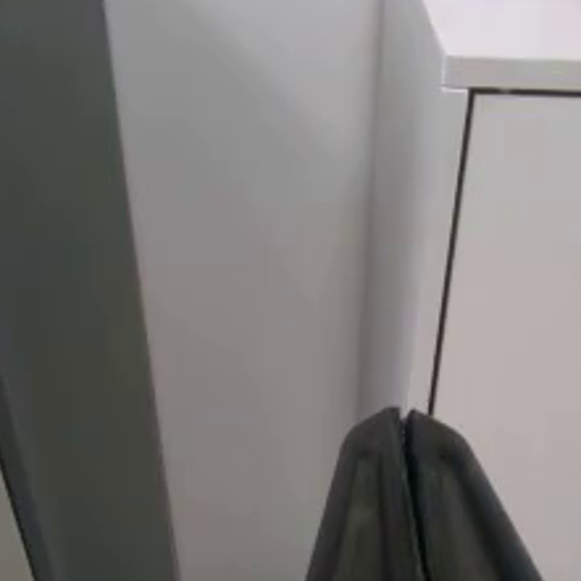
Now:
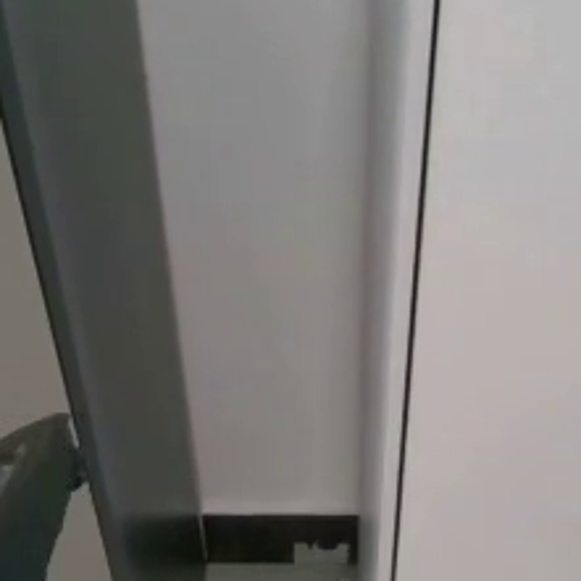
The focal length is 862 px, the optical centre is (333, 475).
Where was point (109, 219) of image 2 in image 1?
[101, 465]
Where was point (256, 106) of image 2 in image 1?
[251, 306]
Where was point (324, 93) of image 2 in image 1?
[320, 296]
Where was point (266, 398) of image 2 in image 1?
[256, 557]
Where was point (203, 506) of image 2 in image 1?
out of view
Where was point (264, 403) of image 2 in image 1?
[253, 561]
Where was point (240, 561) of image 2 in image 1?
out of view
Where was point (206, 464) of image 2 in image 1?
out of view
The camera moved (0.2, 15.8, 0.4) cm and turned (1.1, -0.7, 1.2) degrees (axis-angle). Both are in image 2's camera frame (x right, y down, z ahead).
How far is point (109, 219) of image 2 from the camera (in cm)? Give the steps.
Same point in image 1: (101, 465)
Lens distortion: small
Without the rotation = (101, 465) rotated by (-1.1, 0.7, -1.2) degrees = (112, 486)
Shift in y = 486 - 219 = 267 px
Pixels from centre = 486 - 475 = 11 px
Depth = (focal length · move down - pixels from centre · move ahead) / shift = (862 · 15.8 - 11 · 0.4) / 267 = (13619.6 - 4.4) / 267 = 13615.2 / 267 = 51.0 cm
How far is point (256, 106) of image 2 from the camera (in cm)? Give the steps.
Same point in image 1: (251, 306)
Lens distortion: small
Without the rotation = (251, 306) rotated by (-1.1, 0.7, -1.2) degrees = (259, 325)
Shift in y = 325 - 106 = 219 px
Pixels from centre = 325 - 475 = -150 px
Depth = (focal length · move down - pixels from centre · move ahead) / shift = (862 · 15.8 - (-150) · 0.4) / 219 = (13619.6 - (-60)) / 219 = 13679.6 / 219 = 62.5 cm
